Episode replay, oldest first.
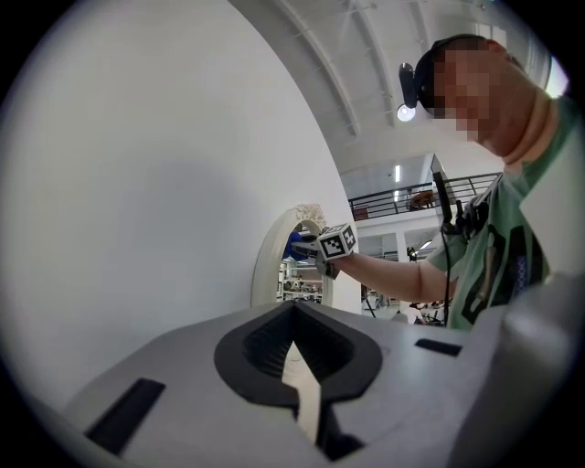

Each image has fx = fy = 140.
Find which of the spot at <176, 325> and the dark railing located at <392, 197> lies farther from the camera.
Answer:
the dark railing located at <392, 197>
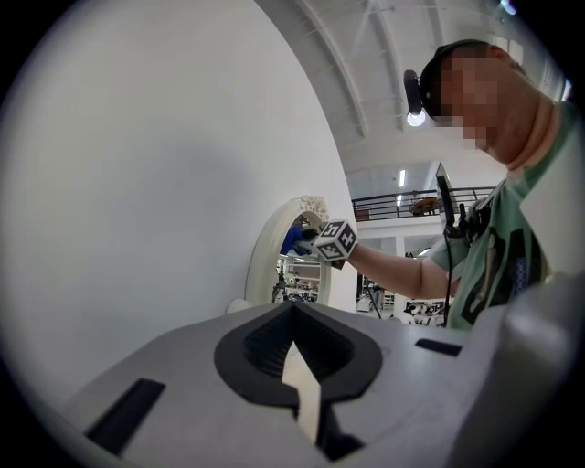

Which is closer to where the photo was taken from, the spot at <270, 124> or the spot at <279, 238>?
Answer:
the spot at <279, 238>
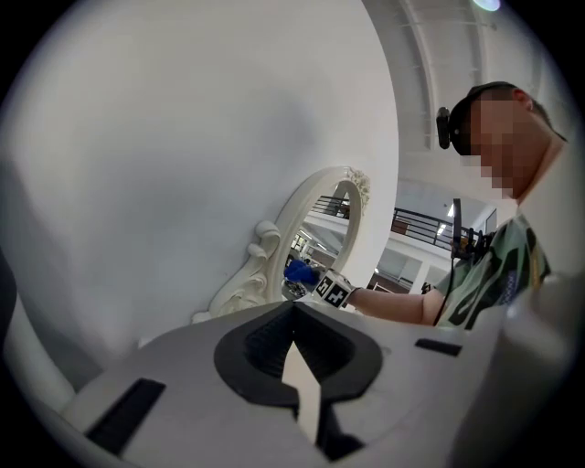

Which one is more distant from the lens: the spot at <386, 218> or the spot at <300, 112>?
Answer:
the spot at <386, 218>
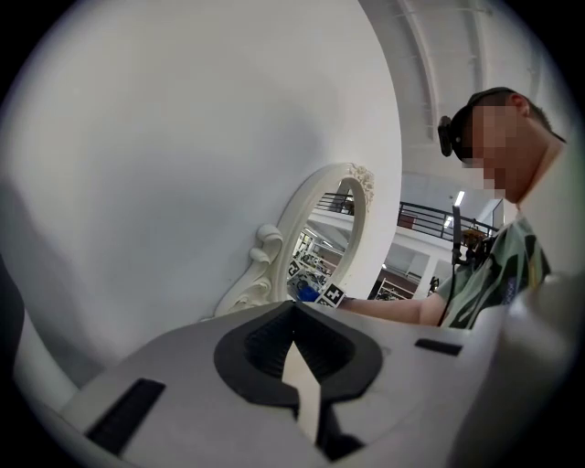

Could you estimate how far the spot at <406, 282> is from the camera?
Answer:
16.3 feet
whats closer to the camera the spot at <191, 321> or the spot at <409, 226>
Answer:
the spot at <191, 321>
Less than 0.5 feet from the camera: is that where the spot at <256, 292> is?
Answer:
no
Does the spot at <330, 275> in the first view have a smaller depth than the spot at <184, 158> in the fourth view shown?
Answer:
no
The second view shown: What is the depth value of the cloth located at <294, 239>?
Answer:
1.4 feet
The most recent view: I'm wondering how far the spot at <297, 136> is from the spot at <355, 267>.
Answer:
2.3 feet
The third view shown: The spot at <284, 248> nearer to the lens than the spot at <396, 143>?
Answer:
yes
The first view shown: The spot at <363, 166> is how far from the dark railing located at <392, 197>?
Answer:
6.6 feet
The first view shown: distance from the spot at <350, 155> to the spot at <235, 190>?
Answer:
18.7 feet
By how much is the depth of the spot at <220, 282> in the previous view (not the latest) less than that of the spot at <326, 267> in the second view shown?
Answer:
1.3 feet
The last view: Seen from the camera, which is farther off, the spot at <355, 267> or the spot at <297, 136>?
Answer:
the spot at <355, 267>
